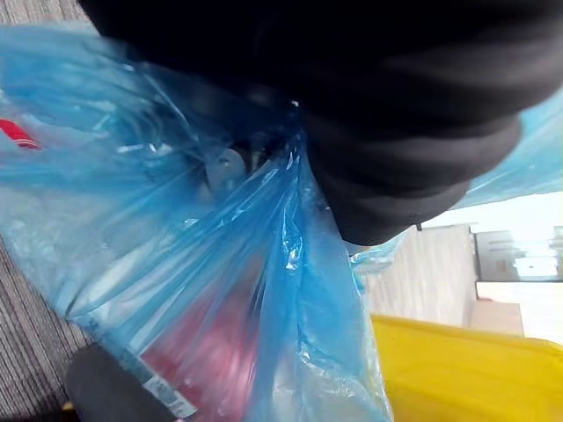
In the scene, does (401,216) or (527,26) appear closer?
(527,26)

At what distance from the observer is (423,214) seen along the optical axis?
0.081 metres

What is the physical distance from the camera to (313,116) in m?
0.071

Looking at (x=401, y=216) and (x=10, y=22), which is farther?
(x=10, y=22)

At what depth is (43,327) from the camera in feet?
1.553

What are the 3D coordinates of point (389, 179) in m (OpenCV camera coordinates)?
(0.027, -0.011, 0.071)

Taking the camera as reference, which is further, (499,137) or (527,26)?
(499,137)

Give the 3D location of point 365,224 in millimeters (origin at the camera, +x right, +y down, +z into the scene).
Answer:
(24, 2, 83)

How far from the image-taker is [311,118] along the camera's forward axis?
2.81 inches

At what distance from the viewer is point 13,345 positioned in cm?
44.1

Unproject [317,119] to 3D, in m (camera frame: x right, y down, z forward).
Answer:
(0.008, -0.027, 0.071)

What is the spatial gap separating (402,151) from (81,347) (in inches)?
26.53

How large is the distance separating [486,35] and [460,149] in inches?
0.96

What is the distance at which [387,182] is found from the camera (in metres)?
0.073

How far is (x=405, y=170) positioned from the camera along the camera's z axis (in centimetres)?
6.6

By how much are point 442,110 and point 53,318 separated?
66.3cm

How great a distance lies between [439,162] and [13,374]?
2.214 ft

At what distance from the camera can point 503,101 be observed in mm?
49

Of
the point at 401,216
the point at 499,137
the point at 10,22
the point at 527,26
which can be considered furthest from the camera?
the point at 10,22

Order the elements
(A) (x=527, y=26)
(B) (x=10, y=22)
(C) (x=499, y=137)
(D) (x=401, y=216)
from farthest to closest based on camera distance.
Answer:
(B) (x=10, y=22) → (D) (x=401, y=216) → (C) (x=499, y=137) → (A) (x=527, y=26)

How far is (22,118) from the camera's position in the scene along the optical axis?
0.422ft
